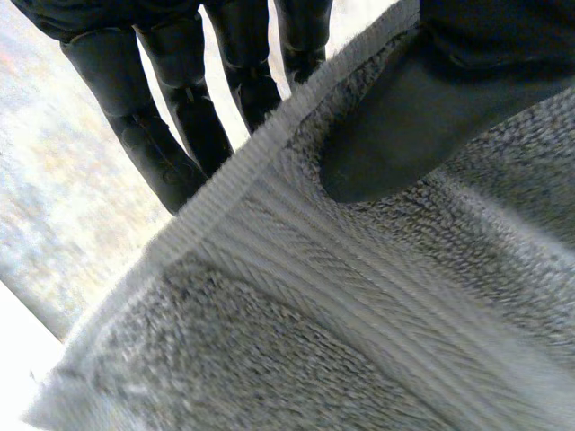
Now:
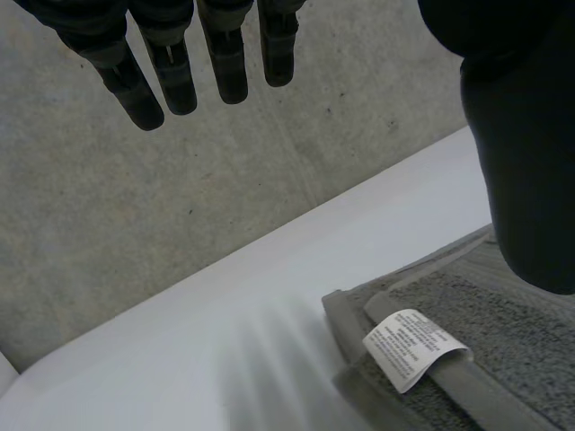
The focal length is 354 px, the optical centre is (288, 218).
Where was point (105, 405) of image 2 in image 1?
out of view
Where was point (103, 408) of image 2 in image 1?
out of view
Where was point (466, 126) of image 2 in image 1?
hidden
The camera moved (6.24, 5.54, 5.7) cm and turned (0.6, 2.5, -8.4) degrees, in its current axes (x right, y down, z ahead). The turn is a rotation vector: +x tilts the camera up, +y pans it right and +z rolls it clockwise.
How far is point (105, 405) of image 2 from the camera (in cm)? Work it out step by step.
In image 1: out of view, so can't triangulate
Estimated depth ~ 33.1 cm
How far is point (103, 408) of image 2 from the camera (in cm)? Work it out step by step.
In image 1: out of view, so can't triangulate
Estimated depth ~ 32.9 cm
